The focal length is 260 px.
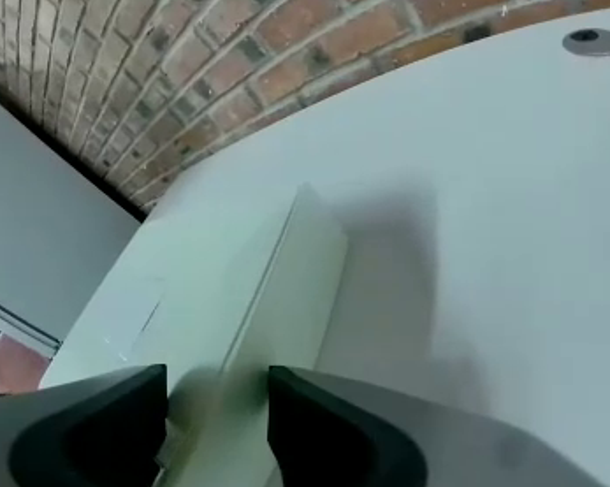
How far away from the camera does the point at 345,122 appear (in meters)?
0.290

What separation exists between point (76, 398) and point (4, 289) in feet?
2.791

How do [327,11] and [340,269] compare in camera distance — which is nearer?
[340,269]

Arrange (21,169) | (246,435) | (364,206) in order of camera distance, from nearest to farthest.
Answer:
1. (246,435)
2. (364,206)
3. (21,169)

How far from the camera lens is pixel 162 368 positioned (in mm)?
87

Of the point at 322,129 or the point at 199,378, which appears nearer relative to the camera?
the point at 199,378

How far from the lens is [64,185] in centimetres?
59.2

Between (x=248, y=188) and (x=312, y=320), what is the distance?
0.767ft

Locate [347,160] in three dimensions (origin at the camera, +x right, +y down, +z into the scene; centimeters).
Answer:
(4.1, -7.6, 24.8)

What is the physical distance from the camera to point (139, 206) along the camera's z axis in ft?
2.853

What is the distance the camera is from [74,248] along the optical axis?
613mm

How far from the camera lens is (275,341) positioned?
0.113m

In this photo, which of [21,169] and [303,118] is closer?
[303,118]

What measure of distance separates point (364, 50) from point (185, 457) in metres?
0.407

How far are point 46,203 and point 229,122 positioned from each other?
64.7 centimetres

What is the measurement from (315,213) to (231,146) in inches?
16.17

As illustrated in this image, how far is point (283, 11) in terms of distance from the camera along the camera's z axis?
10.70 inches

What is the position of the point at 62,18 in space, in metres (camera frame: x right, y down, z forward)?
(-0.421, -0.448, 0.268)

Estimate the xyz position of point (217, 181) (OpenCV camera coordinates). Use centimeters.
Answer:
(-14.0, -10.2, 41.0)

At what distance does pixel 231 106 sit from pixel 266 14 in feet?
0.563

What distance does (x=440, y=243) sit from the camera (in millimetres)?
153

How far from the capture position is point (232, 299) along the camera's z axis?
110mm

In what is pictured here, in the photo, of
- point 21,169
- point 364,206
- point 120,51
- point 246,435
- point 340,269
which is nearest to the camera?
point 246,435
